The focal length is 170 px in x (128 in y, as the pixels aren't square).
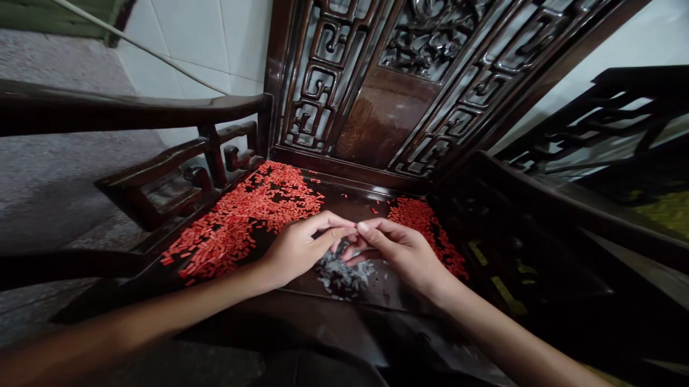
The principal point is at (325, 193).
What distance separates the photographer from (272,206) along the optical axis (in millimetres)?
381

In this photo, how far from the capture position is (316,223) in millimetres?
205

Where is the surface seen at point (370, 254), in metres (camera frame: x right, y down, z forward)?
(0.067, 0.120, 0.248)

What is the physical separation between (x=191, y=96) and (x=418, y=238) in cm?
73.3

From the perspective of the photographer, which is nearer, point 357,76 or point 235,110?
point 235,110

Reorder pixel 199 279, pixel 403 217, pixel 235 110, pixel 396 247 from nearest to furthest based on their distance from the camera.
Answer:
pixel 396 247 < pixel 199 279 < pixel 235 110 < pixel 403 217

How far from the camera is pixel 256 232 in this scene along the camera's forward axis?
0.32m

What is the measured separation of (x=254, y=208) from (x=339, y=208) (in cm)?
20.3

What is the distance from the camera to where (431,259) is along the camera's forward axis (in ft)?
0.63

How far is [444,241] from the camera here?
16.24 inches

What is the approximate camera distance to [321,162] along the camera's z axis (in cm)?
52.5

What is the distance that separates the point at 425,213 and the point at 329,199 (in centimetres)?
29.2

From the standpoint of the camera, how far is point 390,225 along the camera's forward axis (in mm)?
229

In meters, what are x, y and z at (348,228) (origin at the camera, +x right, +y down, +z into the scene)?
(0.030, 0.062, 0.219)

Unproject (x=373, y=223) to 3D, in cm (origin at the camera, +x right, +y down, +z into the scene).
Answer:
(6.6, 5.5, 23.0)

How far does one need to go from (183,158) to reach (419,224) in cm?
52.7

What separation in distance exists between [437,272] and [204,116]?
1.288 ft

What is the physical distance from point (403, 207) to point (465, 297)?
0.35 m

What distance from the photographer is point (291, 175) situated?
19.39 inches

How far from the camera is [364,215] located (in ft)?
1.42

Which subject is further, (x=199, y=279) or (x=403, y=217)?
(x=403, y=217)

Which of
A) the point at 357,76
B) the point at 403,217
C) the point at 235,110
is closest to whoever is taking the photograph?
the point at 235,110

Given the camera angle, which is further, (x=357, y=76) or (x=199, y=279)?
(x=357, y=76)
